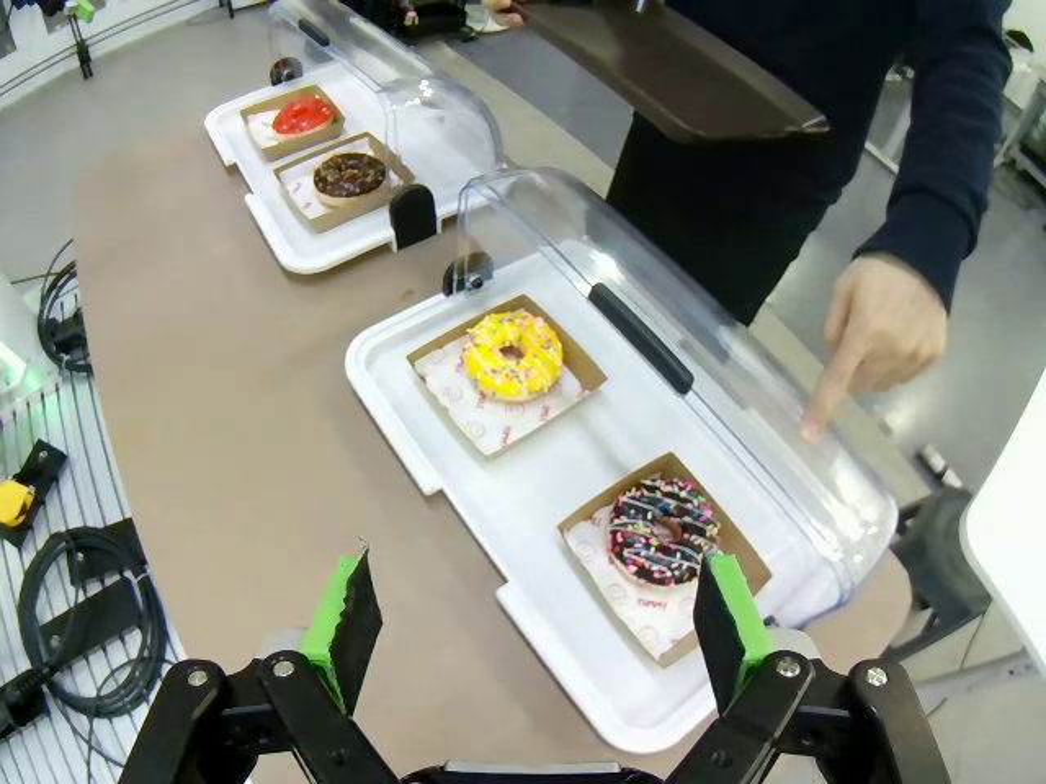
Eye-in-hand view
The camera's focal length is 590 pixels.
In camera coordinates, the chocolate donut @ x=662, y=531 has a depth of 0.483 m.
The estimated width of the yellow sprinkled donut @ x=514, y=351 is 0.092 m.
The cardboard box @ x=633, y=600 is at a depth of 0.471 m.
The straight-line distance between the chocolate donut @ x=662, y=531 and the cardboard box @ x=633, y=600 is 0.063 m.
